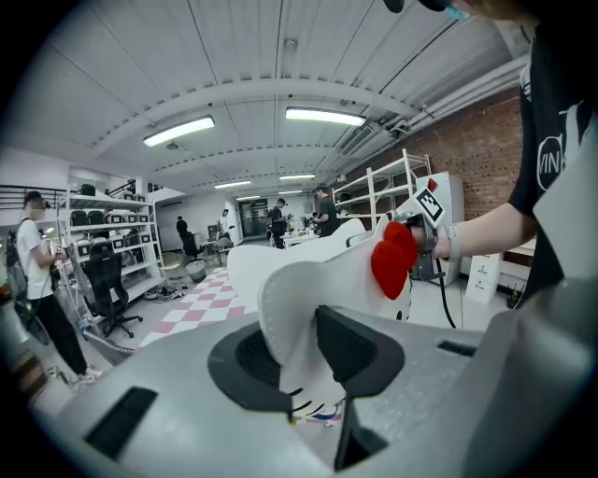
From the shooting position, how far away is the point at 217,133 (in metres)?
2.114

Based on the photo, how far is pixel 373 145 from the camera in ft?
8.736

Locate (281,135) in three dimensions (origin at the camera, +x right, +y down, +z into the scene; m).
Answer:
(-0.415, -2.228, 2.680)

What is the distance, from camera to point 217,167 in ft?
11.789

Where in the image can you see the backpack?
[289,308]

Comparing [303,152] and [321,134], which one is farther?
[303,152]

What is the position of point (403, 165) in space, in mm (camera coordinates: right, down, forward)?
(1819, -1280, 2025)

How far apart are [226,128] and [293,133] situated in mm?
1371

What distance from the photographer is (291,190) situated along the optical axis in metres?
5.285

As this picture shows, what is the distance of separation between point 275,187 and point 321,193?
3.486m

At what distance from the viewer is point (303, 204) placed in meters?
5.475

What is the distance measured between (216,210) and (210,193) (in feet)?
2.422

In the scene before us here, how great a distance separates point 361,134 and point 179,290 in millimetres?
4794

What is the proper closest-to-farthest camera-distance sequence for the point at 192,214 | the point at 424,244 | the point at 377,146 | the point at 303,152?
the point at 424,244, the point at 377,146, the point at 303,152, the point at 192,214

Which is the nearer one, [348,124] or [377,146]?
[348,124]

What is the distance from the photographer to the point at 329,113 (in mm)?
1581

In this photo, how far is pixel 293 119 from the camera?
2172 mm

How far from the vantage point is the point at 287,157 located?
3.799m
